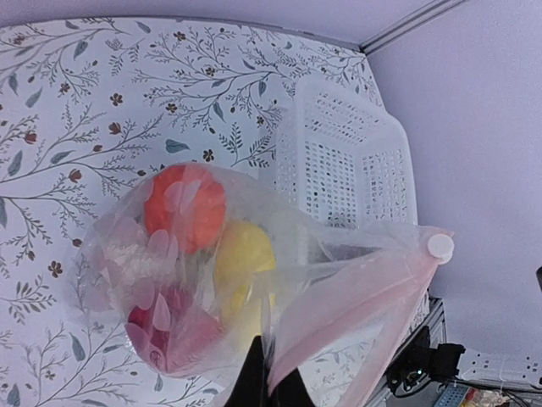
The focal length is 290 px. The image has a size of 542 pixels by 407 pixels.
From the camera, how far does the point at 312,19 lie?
523mm

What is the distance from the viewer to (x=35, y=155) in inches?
9.77

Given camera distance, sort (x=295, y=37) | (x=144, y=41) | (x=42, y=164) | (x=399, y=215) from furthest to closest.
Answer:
(x=295, y=37) > (x=399, y=215) > (x=144, y=41) > (x=42, y=164)

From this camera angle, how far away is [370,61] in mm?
706

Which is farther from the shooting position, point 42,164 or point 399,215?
point 399,215

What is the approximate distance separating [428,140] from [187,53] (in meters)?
0.588

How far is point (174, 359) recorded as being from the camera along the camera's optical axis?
0.182m

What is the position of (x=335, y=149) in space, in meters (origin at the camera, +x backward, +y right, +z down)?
(-0.510, 0.123, -0.091)

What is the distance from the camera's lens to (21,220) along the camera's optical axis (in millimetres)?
231

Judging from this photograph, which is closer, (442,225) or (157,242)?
(157,242)

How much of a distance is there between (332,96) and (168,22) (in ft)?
0.894

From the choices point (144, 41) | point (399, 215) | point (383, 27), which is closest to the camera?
point (144, 41)

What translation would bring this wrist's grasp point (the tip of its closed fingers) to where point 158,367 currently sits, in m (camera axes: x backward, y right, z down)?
(-0.087, -0.082, 0.073)

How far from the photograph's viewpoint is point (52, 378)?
21.4 centimetres

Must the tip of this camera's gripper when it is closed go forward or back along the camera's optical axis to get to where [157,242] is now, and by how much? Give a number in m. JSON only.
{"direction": "forward", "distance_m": 0.135}

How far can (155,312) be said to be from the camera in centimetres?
20.0

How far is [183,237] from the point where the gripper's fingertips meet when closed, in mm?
151

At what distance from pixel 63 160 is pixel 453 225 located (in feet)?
2.621

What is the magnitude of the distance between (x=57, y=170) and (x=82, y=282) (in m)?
0.127

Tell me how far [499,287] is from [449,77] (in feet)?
1.765

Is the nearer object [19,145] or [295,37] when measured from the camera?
[19,145]

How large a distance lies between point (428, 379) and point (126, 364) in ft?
2.332

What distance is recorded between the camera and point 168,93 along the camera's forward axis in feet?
1.156

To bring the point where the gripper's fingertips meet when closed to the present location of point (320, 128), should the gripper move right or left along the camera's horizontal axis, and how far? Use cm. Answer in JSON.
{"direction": "right", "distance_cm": 8.6}

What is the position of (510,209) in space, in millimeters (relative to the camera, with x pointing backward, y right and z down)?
(-505, 558, 23)

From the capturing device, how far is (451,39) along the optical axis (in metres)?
0.516

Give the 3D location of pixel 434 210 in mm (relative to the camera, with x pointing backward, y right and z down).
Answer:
(-667, 434, 28)
